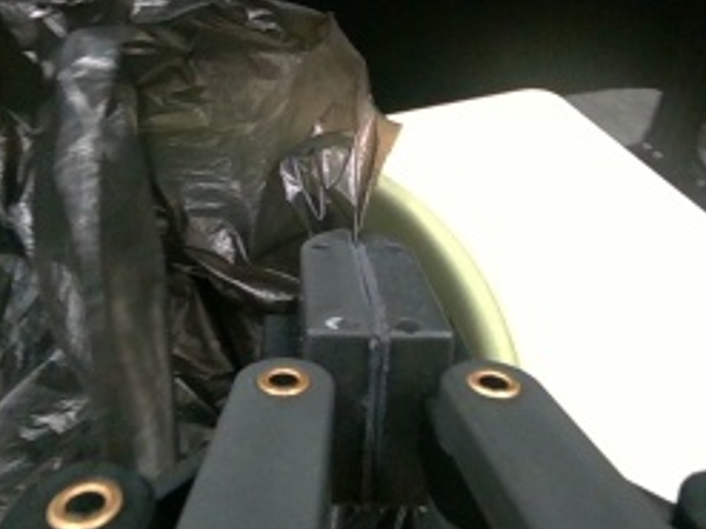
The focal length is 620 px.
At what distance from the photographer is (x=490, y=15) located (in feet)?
4.406

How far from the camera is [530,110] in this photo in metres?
0.597

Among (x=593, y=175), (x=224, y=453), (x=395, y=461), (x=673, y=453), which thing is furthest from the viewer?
(x=593, y=175)

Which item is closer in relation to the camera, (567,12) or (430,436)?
(430,436)

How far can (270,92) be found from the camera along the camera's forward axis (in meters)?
0.159

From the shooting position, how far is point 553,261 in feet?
1.470

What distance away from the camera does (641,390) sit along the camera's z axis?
37.3cm

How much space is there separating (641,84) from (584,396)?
148.8 cm

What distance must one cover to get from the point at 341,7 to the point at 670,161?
3.047 ft

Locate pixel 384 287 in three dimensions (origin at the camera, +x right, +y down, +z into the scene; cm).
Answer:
(0.4, 0.3, 9.1)

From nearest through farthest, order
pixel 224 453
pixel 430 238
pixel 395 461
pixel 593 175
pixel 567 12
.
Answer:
pixel 224 453 → pixel 395 461 → pixel 430 238 → pixel 593 175 → pixel 567 12

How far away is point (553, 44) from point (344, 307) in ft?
5.016

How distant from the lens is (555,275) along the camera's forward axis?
0.437 m

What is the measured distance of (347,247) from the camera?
0.110 m

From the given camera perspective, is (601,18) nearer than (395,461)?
No

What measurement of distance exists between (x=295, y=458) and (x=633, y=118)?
1774 mm

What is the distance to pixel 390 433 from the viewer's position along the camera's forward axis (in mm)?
82

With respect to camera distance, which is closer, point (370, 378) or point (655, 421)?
point (370, 378)

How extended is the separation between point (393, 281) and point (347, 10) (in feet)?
4.041

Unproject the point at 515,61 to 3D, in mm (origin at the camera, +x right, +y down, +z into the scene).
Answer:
(371, -468, 1452)

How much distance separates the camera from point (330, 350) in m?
0.079

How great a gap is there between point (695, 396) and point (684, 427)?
2.4 centimetres

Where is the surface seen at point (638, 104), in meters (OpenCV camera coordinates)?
(0.726, -0.413, 1.653)
